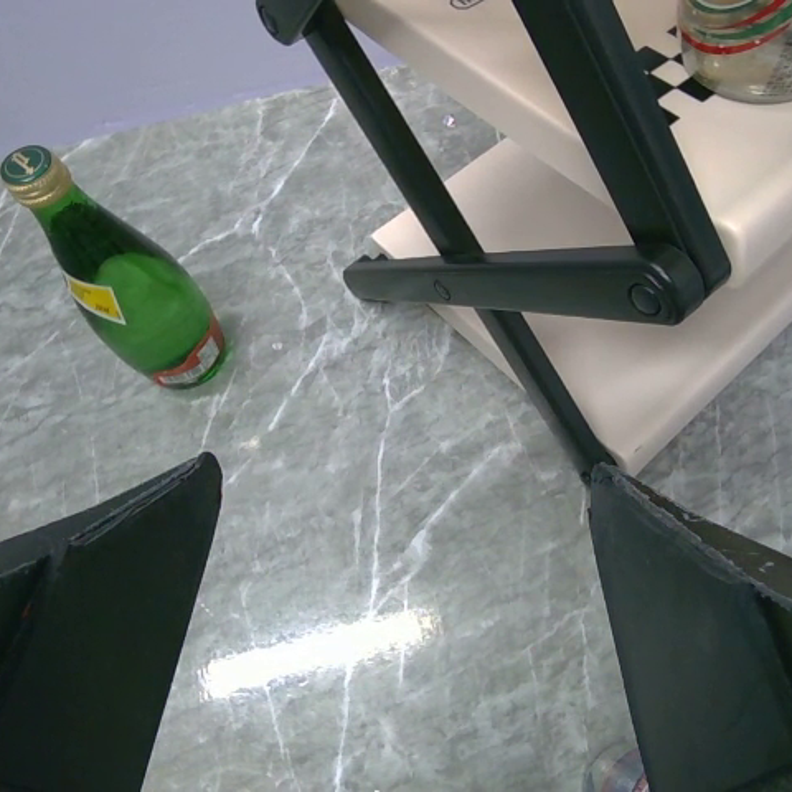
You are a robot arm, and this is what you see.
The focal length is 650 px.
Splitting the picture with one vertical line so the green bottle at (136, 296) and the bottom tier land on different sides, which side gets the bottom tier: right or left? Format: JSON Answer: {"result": "right"}
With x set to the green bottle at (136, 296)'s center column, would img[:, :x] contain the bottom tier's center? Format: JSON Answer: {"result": "no"}
